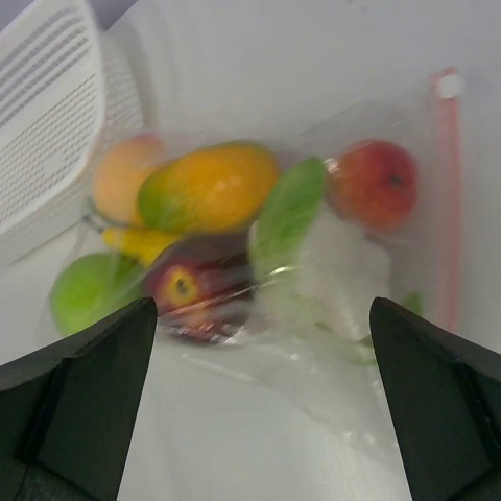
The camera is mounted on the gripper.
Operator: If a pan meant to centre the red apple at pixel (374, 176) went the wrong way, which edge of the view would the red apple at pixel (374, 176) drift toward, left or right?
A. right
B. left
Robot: A. right
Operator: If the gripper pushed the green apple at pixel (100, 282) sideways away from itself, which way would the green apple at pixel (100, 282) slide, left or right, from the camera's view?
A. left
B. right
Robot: A. left
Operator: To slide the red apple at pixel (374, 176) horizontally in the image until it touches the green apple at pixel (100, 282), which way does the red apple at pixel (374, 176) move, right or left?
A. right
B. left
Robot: B. left
